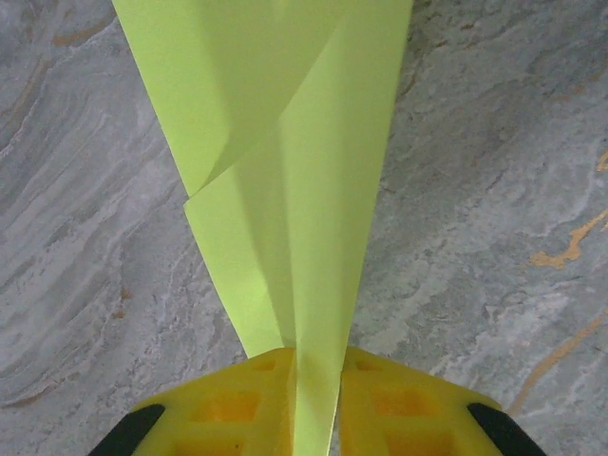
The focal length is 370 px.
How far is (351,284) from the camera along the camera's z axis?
10.1cm

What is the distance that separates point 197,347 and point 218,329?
1.0cm

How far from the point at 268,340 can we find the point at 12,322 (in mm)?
103

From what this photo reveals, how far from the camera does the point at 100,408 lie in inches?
5.11

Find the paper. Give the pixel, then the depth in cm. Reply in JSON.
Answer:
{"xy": [286, 142], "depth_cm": 10.1}

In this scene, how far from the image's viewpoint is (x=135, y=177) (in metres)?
0.119

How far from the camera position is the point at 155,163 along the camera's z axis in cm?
11.7

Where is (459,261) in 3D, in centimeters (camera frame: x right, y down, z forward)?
(3.9, 0.9, 9.6)

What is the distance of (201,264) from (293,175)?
41 millimetres

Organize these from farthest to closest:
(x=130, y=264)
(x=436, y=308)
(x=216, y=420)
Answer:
(x=130, y=264)
(x=436, y=308)
(x=216, y=420)

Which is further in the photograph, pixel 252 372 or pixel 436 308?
pixel 436 308

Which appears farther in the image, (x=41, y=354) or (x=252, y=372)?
(x=41, y=354)

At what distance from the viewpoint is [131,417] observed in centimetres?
6.1

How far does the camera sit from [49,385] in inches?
5.31

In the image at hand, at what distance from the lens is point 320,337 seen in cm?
9.5

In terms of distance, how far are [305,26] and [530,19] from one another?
5.5cm

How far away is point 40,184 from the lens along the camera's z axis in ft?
0.423

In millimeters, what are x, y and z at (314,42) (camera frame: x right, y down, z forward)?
(2, -49, 98)
